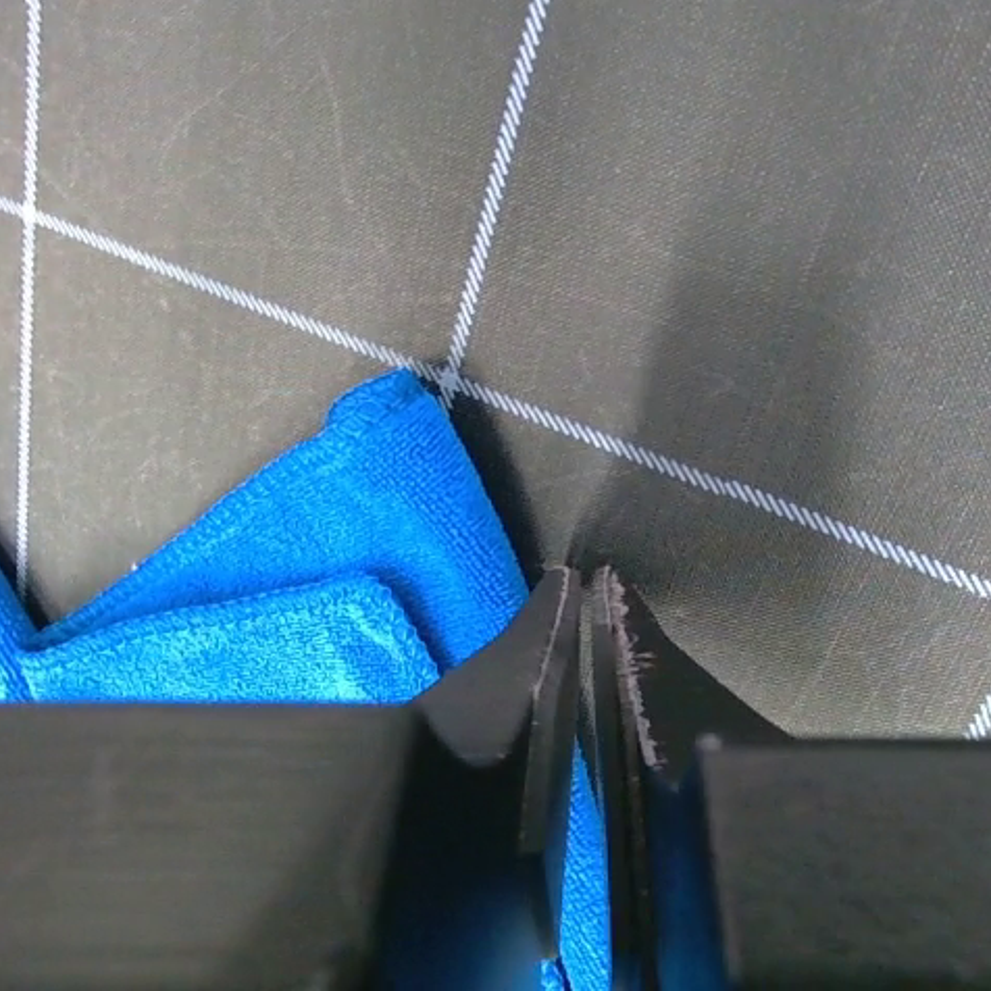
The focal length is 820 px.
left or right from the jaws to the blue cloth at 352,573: left
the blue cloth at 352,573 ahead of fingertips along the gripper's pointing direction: 0.008 metres
